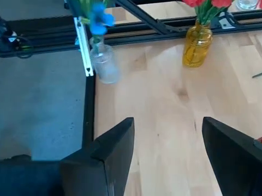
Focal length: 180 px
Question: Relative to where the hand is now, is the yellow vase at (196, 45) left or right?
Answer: Right.

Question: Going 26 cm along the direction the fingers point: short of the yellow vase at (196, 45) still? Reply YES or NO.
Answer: YES.

